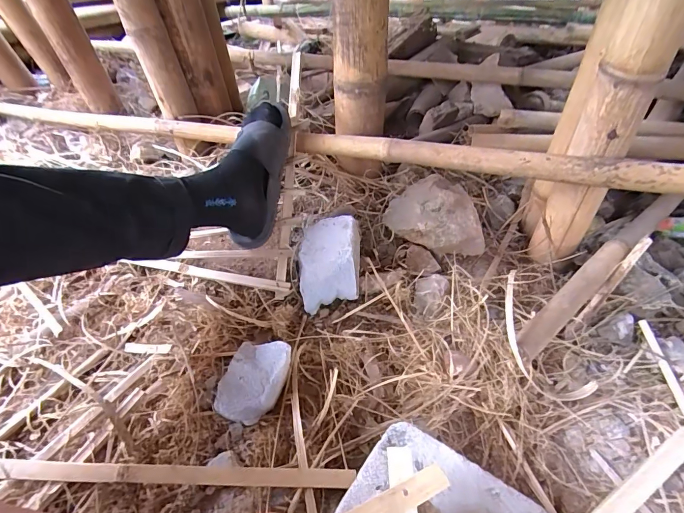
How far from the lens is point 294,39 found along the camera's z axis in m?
1.640

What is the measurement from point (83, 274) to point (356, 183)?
0.551 meters

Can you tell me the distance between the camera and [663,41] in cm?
48.6

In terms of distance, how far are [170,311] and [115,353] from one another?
95mm

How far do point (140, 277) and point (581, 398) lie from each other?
743mm

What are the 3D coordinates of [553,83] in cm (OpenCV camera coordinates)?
(59.9, -49.1, 108.8)

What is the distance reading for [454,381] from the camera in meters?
0.546

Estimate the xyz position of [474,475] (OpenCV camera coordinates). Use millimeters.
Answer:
(140, 231, 405)

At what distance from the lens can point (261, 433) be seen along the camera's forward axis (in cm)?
51.2

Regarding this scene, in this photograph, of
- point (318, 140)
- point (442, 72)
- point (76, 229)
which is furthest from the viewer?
point (442, 72)

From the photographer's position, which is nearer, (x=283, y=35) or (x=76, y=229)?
(x=76, y=229)

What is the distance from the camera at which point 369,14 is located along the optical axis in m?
0.676

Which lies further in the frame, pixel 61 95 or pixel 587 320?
pixel 61 95

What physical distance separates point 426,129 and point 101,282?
35.81 inches

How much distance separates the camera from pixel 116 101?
125.8cm

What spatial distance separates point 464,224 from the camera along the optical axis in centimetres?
71.3

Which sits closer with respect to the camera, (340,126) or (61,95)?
(340,126)

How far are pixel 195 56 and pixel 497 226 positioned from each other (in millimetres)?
792

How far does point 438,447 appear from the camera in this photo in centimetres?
42.3

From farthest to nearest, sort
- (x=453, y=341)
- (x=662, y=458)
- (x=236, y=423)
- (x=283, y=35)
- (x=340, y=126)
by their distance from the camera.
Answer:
(x=283, y=35)
(x=340, y=126)
(x=453, y=341)
(x=236, y=423)
(x=662, y=458)

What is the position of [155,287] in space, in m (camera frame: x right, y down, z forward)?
(-0.331, 0.054, 0.679)

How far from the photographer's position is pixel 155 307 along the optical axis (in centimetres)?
62.8

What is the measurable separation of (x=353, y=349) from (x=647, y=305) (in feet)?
1.689
